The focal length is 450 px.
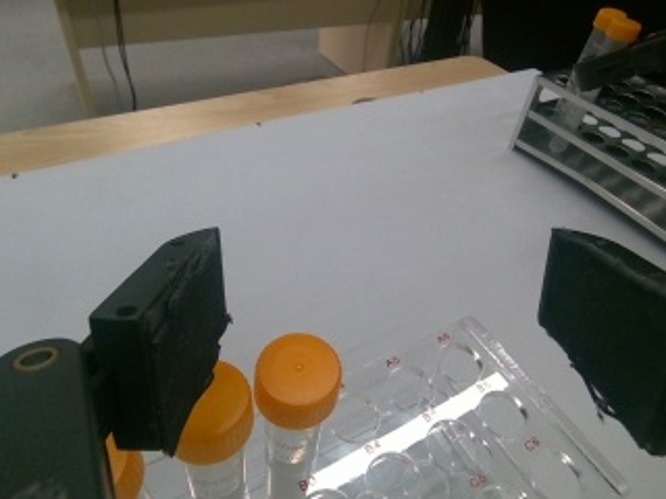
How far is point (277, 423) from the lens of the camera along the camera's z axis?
10.7 centimetres

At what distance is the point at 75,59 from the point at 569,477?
161.1 centimetres

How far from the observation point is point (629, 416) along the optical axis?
0.246 ft

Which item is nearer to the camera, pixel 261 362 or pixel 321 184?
pixel 261 362

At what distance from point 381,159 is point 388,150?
0.016 meters

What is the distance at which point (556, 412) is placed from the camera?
0.530ft

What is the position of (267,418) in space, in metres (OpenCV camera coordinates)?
(-0.016, 0.041, 0.109)

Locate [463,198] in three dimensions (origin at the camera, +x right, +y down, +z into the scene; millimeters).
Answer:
(107, -42, 371)

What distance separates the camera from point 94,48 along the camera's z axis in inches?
52.65

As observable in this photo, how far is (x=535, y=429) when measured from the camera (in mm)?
157

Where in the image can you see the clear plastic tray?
(479, 416)

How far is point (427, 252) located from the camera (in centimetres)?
32.1

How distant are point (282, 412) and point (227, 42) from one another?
2.569 metres

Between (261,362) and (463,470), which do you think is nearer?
(261,362)

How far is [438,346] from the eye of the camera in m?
0.178

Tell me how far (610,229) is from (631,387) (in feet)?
1.098

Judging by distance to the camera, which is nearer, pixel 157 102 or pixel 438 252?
pixel 438 252

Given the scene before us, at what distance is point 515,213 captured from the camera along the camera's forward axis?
36.4cm
